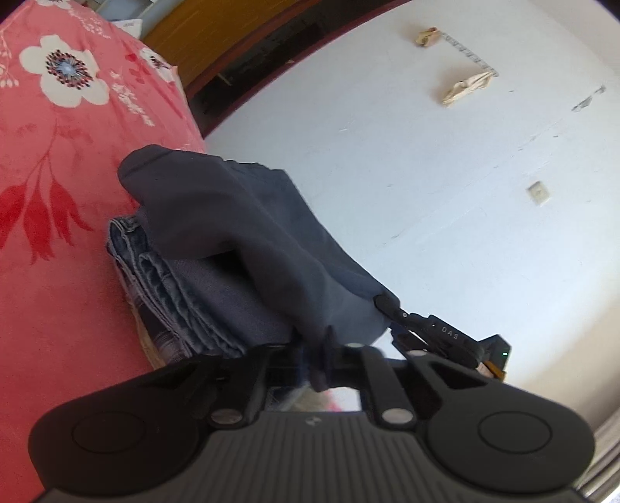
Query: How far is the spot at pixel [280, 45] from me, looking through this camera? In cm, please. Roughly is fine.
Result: 216 centimetres
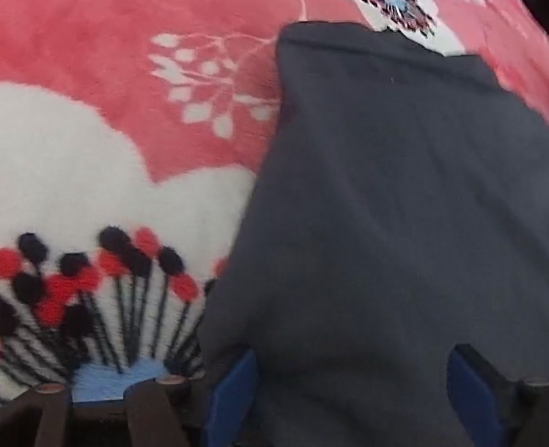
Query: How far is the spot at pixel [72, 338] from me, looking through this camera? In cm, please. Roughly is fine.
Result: 15 centimetres
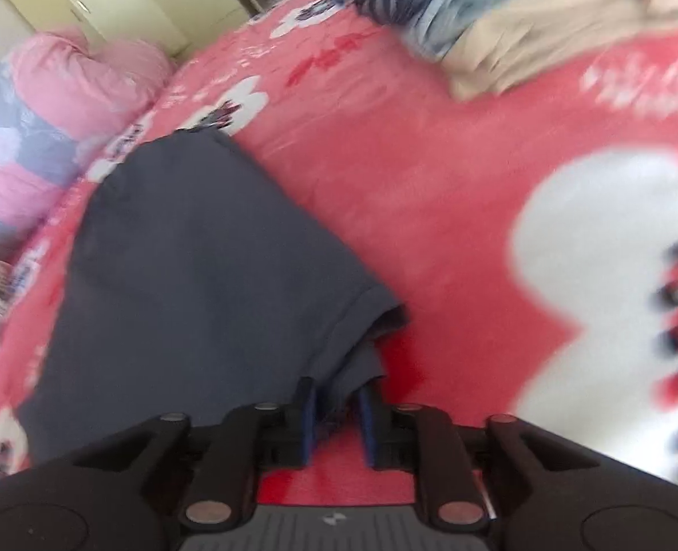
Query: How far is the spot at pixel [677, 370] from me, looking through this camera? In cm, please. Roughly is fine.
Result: 10 centimetres
